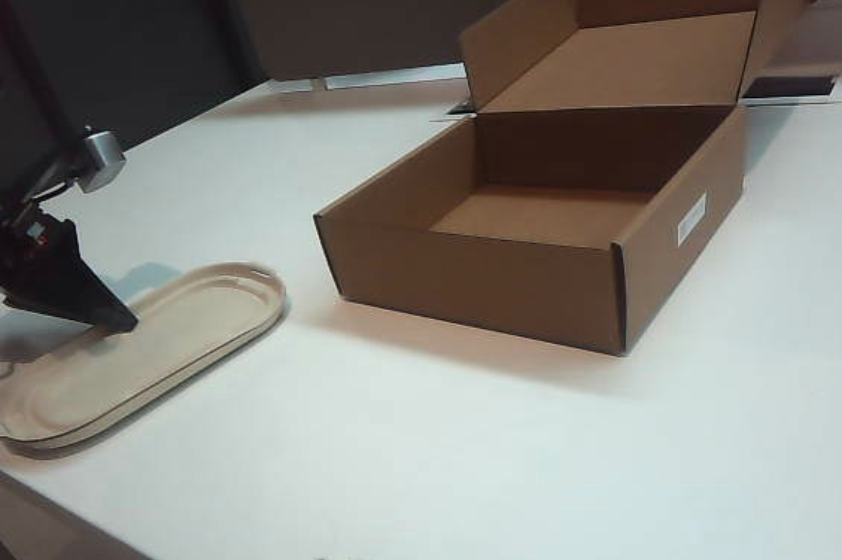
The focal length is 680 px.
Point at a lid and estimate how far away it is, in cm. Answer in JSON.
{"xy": [587, 39], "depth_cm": 59.4}
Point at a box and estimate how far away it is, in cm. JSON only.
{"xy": [550, 218], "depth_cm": 47.8}
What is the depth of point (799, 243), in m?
0.385
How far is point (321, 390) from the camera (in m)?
0.378
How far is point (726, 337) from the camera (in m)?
0.334
